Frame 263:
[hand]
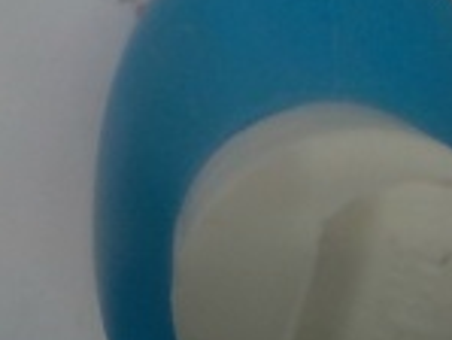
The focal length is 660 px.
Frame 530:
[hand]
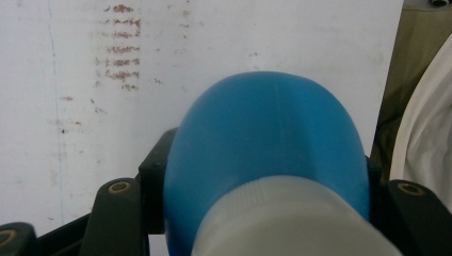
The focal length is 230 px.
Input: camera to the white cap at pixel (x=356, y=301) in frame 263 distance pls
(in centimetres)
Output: Estimated at 5.5 centimetres.
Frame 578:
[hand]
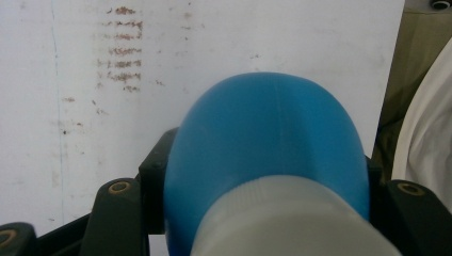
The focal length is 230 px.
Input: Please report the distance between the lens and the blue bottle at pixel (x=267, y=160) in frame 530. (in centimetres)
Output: 6.9 centimetres, roughly.
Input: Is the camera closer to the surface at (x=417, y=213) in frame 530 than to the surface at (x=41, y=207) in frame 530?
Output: yes
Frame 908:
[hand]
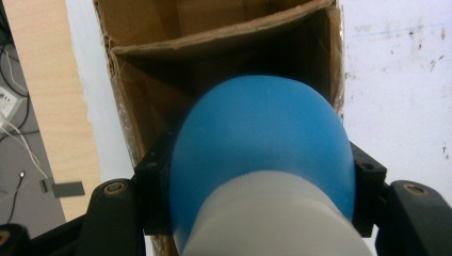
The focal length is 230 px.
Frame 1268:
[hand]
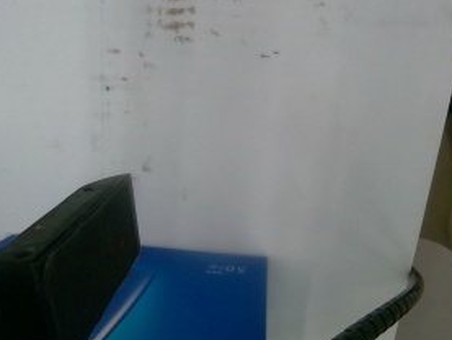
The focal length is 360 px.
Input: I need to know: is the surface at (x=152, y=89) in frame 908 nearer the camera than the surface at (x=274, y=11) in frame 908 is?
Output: yes
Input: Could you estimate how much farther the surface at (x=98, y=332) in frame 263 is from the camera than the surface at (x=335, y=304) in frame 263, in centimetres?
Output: It's 21.0 centimetres farther away.
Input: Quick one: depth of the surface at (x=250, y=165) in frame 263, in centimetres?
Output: Roughly 6.1 centimetres.
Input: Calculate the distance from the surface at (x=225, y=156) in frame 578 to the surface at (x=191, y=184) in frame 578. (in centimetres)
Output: That's roughly 1.4 centimetres.
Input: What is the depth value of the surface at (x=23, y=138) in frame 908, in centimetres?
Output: Maybe 102.6 centimetres.
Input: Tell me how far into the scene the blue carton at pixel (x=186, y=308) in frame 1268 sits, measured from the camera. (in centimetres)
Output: 25.5 centimetres.
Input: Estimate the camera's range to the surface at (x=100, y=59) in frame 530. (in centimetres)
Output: Its depth is about 20.1 centimetres.
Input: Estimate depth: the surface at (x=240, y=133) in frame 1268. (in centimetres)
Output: Close to 30.6 centimetres.
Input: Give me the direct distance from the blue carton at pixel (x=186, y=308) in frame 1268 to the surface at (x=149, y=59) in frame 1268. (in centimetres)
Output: That's roughly 19.7 centimetres.
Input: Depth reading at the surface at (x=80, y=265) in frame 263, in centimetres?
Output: 25.7 centimetres.
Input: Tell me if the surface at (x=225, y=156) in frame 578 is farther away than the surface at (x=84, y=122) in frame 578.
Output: no
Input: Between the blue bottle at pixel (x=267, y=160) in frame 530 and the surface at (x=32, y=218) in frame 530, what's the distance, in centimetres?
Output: Best guess: 27.3 centimetres.
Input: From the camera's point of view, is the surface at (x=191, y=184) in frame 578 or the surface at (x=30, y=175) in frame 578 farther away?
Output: The surface at (x=30, y=175) in frame 578 is further.
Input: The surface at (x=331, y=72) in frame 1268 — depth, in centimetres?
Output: Estimated at 28.5 centimetres.
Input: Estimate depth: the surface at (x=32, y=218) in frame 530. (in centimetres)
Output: Roughly 23.0 centimetres from the viewpoint.
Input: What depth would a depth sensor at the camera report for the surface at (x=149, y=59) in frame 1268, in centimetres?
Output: It's 29.9 centimetres away.
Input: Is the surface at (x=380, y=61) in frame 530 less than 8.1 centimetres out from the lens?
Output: no
